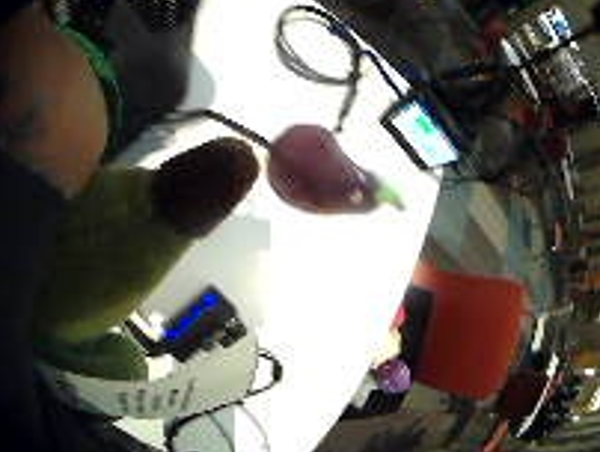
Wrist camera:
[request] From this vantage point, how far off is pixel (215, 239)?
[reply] Approximately 9.4 inches.
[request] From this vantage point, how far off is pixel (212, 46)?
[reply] Approximately 8.4 inches.
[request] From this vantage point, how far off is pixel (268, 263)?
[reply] Approximately 10.3 inches.
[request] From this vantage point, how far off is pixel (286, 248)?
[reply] Approximately 10.5 inches.
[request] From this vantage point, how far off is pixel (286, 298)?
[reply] Approximately 10.7 inches.
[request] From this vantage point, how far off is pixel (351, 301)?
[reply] Approximately 11.8 inches.
